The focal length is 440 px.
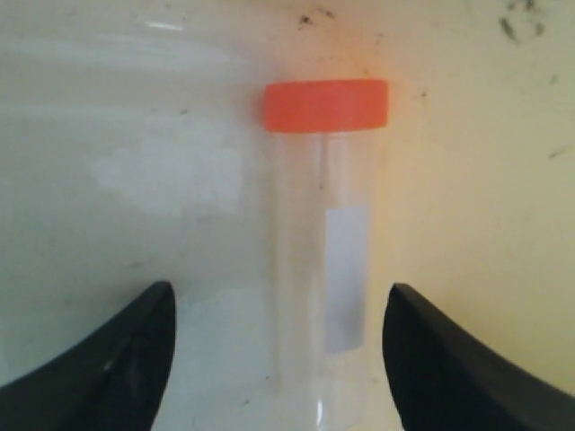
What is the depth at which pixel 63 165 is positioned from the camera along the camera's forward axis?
0.11m

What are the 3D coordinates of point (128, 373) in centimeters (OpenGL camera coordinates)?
(-3.0, -3.3, -8.4)

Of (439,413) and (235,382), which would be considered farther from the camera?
(235,382)

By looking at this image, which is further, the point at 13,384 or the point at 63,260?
the point at 63,260

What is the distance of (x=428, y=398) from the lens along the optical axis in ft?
0.31

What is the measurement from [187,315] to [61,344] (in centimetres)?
3.3

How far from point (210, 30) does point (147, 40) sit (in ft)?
0.06

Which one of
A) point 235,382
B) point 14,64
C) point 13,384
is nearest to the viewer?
point 13,384

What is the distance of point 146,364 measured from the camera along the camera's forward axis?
0.310 feet

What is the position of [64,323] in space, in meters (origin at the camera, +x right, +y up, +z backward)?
(-0.058, -0.034, -0.117)

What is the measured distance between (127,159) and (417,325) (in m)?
0.08

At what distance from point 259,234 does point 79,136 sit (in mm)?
56

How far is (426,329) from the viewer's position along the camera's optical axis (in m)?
0.09

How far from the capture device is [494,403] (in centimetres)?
6.8

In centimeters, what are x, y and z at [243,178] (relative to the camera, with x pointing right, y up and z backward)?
(-1.3, 0.5, -13.1)

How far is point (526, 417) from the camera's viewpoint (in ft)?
0.21

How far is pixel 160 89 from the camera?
118mm

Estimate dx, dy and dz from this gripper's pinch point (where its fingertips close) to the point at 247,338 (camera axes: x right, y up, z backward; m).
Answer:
(-0.012, -0.013, -0.020)

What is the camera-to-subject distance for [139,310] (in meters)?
0.10

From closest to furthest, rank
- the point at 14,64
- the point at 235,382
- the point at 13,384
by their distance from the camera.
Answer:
the point at 13,384, the point at 14,64, the point at 235,382

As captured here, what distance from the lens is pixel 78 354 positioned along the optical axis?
80 mm

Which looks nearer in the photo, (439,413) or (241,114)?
(439,413)

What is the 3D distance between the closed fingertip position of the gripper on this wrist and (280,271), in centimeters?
2.0

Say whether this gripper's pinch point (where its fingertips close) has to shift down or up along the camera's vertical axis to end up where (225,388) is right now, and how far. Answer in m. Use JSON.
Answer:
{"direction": "down", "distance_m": 0.028}

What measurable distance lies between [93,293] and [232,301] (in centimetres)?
3.9

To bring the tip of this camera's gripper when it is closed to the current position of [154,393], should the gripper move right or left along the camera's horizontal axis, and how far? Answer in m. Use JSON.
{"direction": "left", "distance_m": 0.029}
